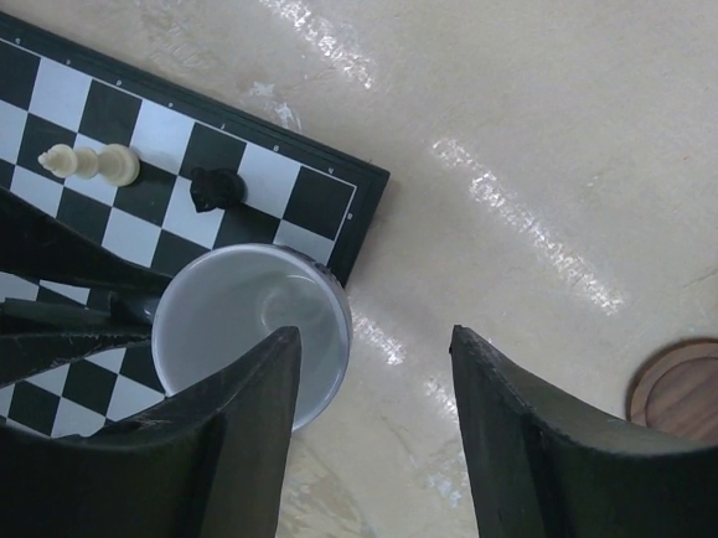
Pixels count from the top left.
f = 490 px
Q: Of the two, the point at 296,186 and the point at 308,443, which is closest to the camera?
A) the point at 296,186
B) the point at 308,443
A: A
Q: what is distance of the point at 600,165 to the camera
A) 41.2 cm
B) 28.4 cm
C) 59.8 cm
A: B
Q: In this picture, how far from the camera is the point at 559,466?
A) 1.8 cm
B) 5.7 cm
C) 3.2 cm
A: B
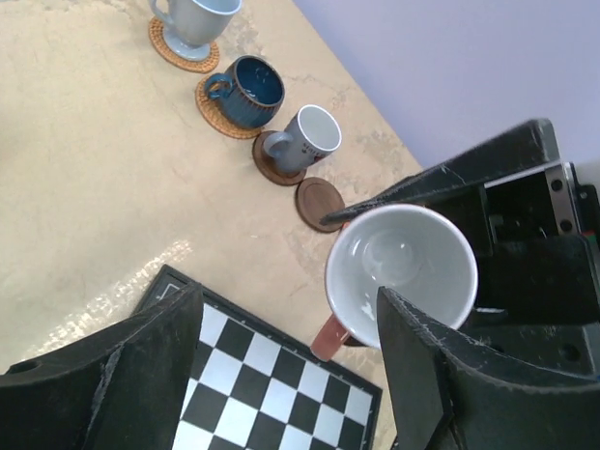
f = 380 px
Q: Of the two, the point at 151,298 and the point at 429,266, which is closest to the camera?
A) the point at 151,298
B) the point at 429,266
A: B
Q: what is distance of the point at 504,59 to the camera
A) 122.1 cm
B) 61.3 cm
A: B
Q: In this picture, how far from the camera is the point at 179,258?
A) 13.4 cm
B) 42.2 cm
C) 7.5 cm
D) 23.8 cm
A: B
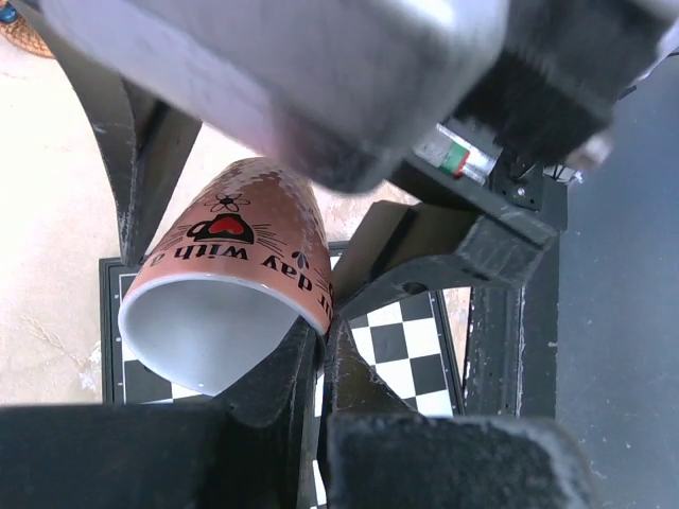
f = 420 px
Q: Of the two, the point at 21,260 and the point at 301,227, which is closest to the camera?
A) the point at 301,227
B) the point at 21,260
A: A
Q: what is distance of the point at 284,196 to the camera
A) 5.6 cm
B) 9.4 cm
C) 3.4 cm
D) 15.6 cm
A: D
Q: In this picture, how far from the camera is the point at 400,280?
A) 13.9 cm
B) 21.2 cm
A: A
